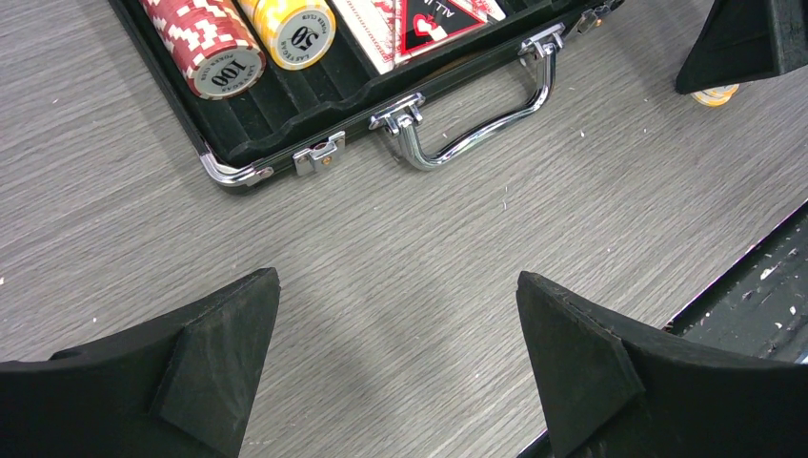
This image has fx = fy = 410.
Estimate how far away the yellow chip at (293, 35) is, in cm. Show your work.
True size: about 4.1 cm
Opposite edges: (258, 35), (334, 35)
Size in pixels = 334 - 258 = 76 px
Depth = focal length * true size / size in pixels = 410 * 4.1 / 76 = 22.1 cm
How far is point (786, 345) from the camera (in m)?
0.265
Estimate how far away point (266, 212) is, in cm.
22.2
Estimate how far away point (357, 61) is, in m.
0.224
